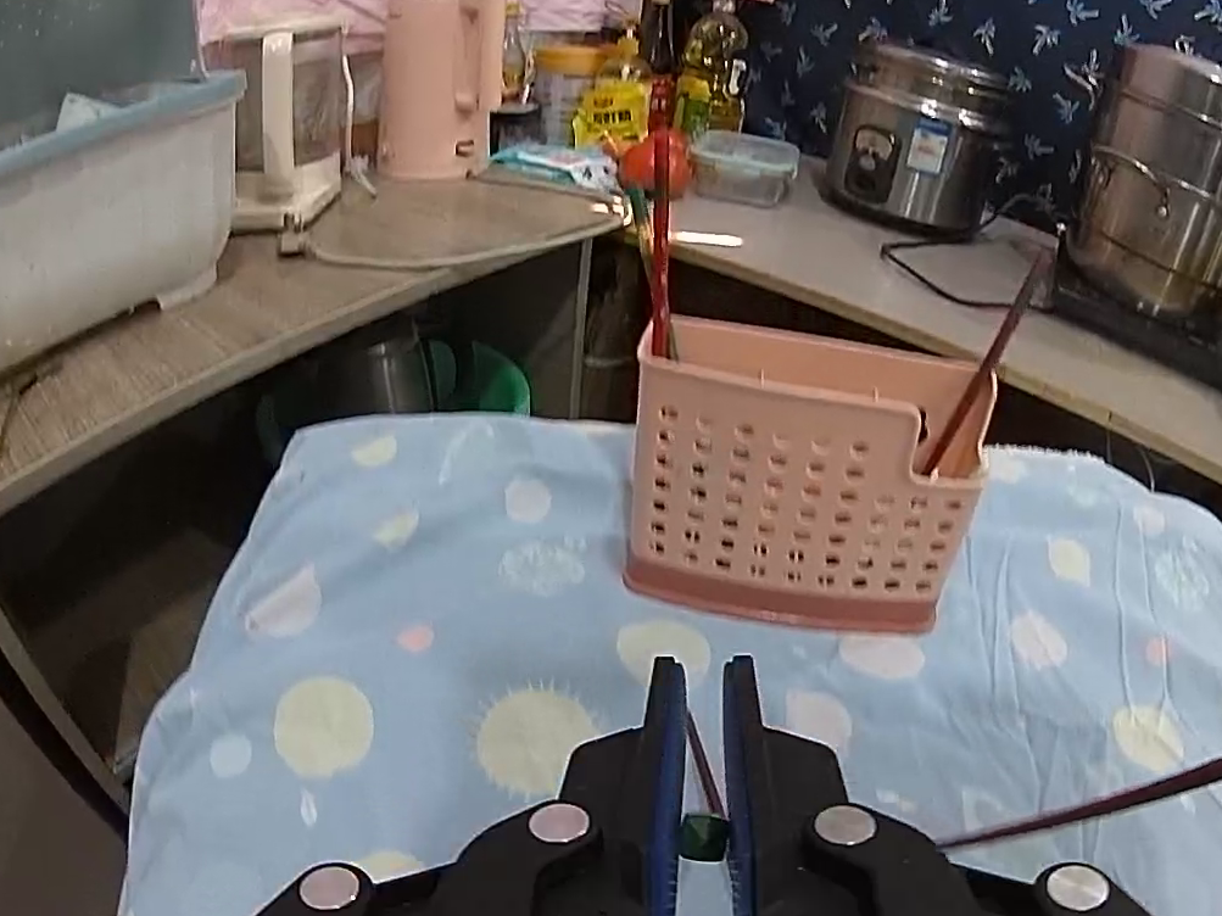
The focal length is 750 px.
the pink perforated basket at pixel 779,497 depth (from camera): 38.0 centimeters
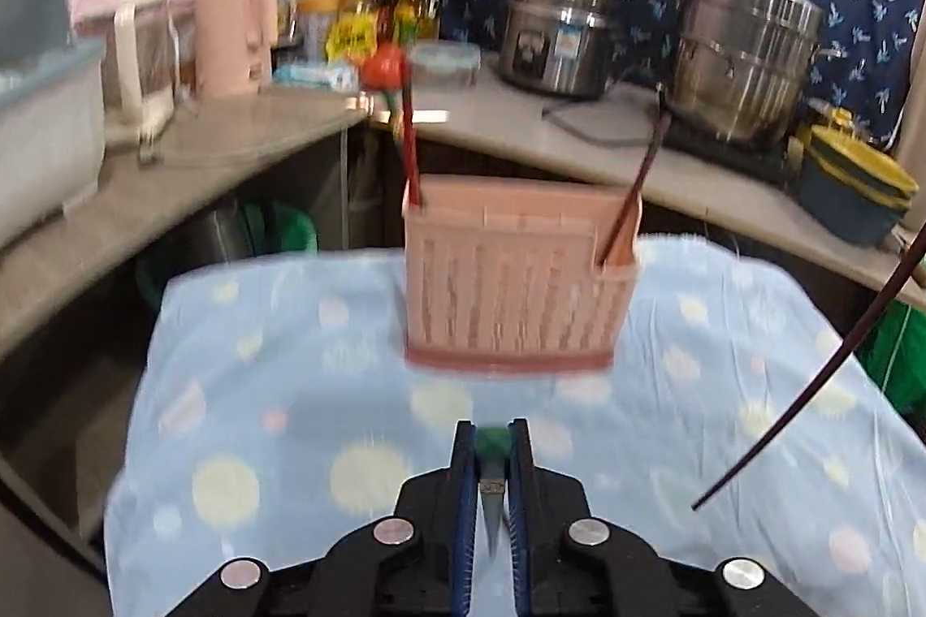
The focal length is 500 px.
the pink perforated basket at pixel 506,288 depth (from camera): 37.9 centimeters
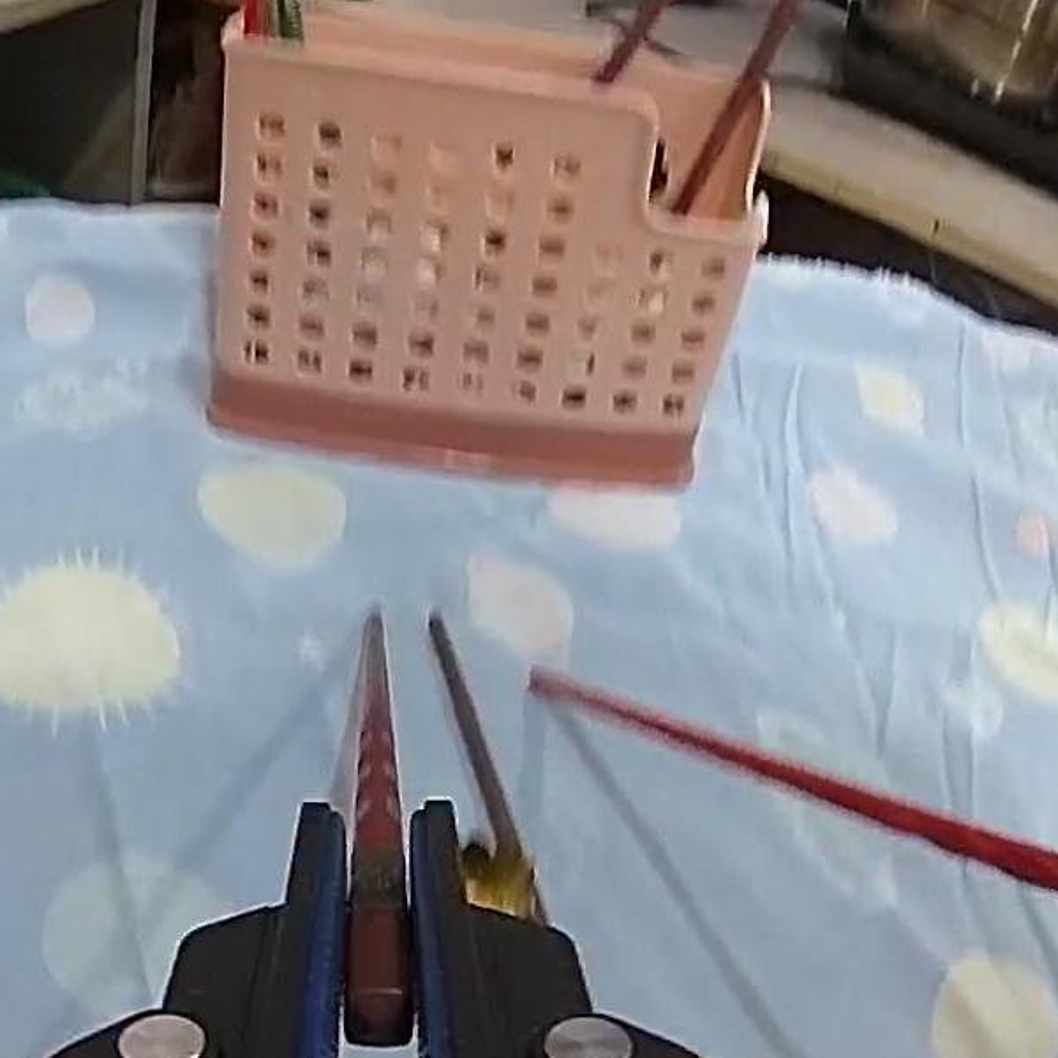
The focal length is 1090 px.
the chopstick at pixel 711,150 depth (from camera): 36.2 centimeters
